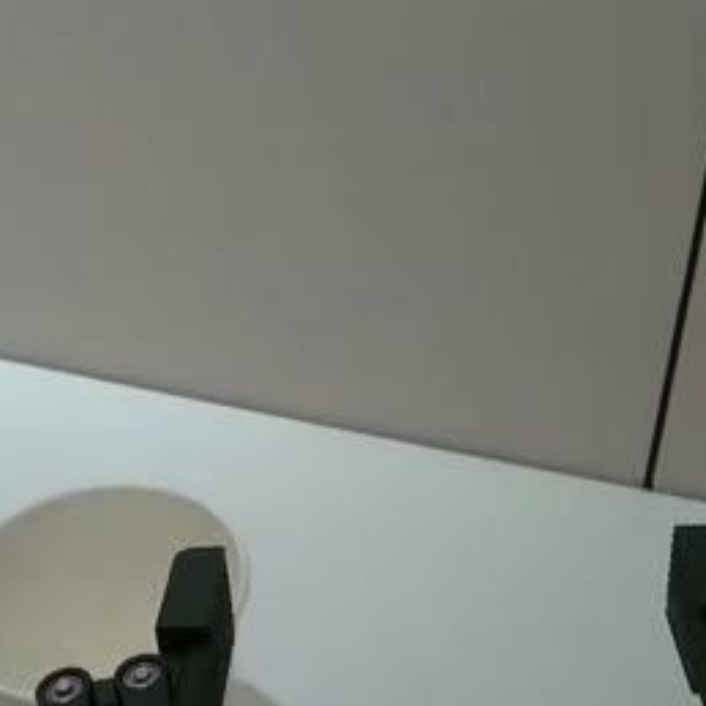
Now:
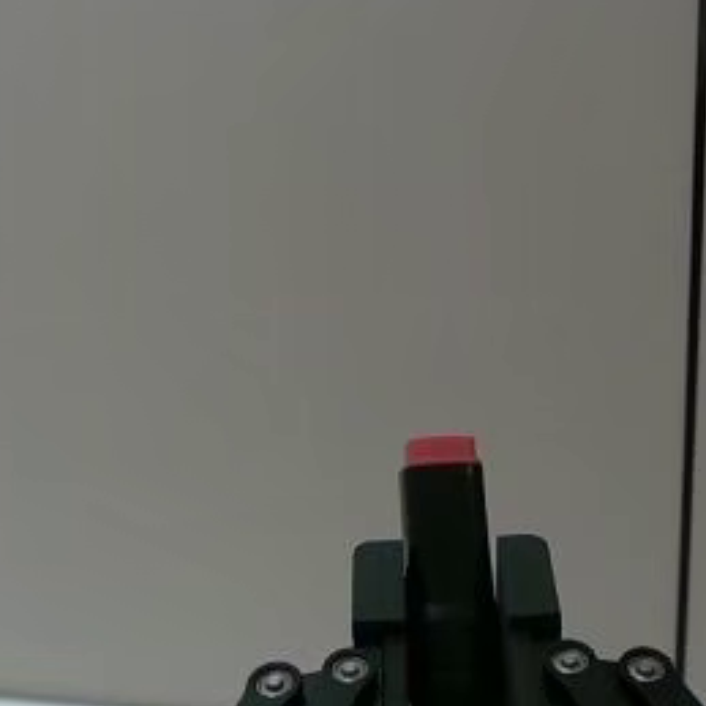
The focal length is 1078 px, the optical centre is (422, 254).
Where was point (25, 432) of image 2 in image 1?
[139, 151]
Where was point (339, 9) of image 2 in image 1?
out of view
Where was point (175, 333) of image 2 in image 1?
[278, 80]
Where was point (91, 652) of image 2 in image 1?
[173, 344]
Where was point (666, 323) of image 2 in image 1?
[695, 119]
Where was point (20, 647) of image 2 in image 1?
[114, 333]
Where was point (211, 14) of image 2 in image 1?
out of view
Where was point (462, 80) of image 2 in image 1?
out of view
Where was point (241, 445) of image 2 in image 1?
[321, 183]
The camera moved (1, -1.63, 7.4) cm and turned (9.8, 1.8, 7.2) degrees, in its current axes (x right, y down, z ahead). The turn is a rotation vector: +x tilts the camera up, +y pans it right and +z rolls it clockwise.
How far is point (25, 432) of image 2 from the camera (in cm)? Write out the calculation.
Same point in image 1: (139, 151)
Lens distortion: small
Corrected for the turn = (139, 151) rotated by (-9.8, -1.8, -7.2) degrees = (103, 374)
Shift in x = 103 − 25 = 78 px
Pixels from centre = 103 − 422 = -319 px
Depth = (focal length × move right − pixels from centre × move ahead) / shift = (1078 × 1 − (-319) × 7.4) / 78 = (1078 − (-2360.6)) / 78 = 3438.6 / 78 = 44.1 cm
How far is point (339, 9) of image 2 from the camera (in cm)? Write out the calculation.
Same point in image 1: out of view, so can't triangulate
Estimated depth ≈ 35.3 cm
